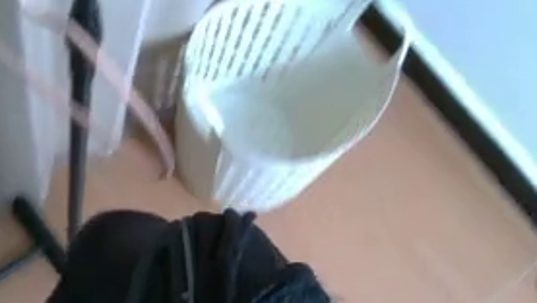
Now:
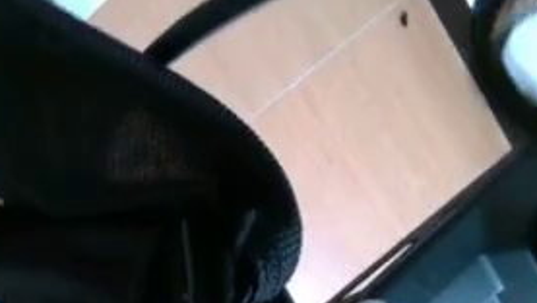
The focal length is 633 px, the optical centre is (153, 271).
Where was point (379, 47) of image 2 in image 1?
out of view
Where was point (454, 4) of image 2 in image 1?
out of view
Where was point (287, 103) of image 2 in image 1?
out of view
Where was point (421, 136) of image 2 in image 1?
out of view
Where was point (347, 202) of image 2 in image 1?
out of view
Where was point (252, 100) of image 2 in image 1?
out of view
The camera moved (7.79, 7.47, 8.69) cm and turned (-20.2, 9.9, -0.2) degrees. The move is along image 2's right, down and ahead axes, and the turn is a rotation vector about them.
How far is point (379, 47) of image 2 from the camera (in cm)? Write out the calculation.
Same point in image 1: out of view, so can't triangulate
Depth ≈ 144.7 cm
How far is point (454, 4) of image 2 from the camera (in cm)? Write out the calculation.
Same point in image 1: out of view, so can't triangulate
Depth ≈ 144.5 cm
